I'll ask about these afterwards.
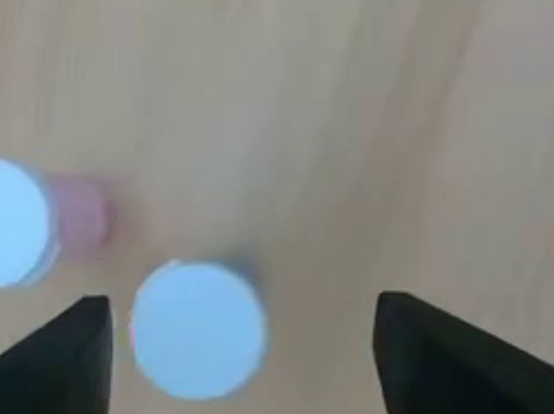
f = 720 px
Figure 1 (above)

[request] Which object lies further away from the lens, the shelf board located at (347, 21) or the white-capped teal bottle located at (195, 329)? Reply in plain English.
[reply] The shelf board is the farther one.
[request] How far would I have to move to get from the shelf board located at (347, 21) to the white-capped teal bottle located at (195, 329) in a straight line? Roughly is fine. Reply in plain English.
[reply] Around 4 inches.
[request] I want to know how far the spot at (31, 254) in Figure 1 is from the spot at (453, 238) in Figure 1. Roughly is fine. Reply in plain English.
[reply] My estimate is 4 inches.
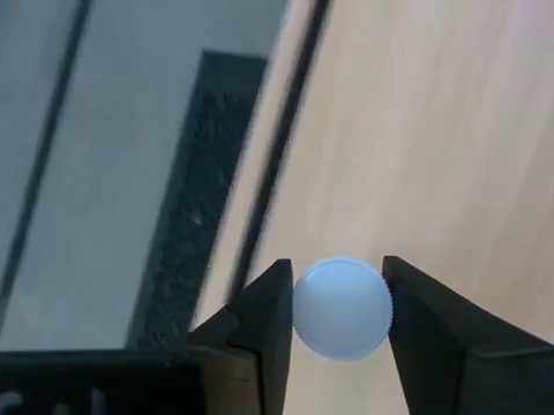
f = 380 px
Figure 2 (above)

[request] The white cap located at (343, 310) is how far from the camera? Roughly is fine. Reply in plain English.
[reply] Maybe 4 inches.
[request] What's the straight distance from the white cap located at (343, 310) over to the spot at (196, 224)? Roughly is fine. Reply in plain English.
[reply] Close to 20 inches.
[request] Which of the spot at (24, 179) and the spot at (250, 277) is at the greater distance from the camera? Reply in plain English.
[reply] The more distant is the spot at (24, 179).
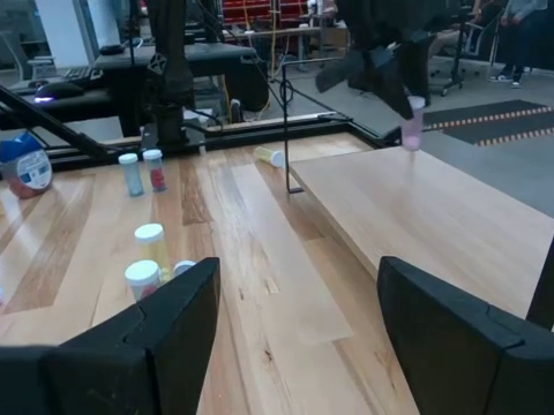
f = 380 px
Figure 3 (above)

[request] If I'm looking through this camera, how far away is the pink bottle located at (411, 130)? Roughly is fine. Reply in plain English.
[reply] Maybe 19 inches.
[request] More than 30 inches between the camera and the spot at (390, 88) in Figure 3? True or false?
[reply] False.
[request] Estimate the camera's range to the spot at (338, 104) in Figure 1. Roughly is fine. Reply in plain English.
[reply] It's roughly 8 inches from the lens.
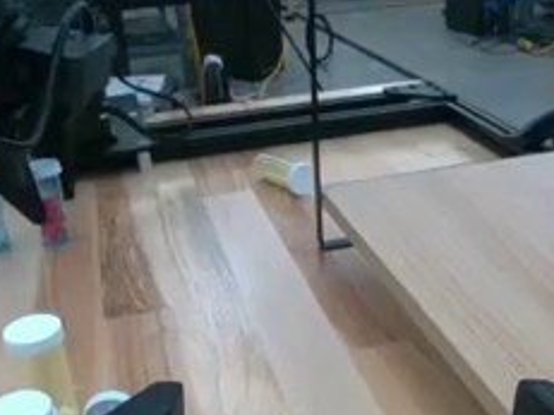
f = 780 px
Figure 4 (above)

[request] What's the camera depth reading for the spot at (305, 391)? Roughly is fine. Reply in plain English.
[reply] About 16 inches from the camera.
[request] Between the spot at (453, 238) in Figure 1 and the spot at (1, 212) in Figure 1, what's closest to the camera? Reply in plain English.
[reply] the spot at (1, 212) in Figure 1
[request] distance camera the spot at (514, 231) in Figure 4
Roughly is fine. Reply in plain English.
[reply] It's about 18 inches away.
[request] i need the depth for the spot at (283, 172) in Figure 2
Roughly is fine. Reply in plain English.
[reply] It's roughly 8 inches from the lens.
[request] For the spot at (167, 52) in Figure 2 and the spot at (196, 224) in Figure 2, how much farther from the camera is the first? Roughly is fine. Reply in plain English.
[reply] The spot at (167, 52) in Figure 2 is 28 inches farther back.
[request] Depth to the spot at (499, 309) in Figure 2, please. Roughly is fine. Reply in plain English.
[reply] Its depth is about 6 inches.
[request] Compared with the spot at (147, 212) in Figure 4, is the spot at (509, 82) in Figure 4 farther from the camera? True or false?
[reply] True.
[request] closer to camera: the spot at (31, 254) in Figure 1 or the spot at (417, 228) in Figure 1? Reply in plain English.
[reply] The closer one is the spot at (31, 254) in Figure 1.
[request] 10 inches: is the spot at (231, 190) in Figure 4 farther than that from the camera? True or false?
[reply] True.
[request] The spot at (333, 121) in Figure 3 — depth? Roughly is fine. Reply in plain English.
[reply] Maybe 32 inches.
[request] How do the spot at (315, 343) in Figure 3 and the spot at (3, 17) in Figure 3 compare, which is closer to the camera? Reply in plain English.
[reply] It's the spot at (315, 343) in Figure 3.
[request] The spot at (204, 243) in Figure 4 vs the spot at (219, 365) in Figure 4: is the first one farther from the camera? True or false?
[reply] True.
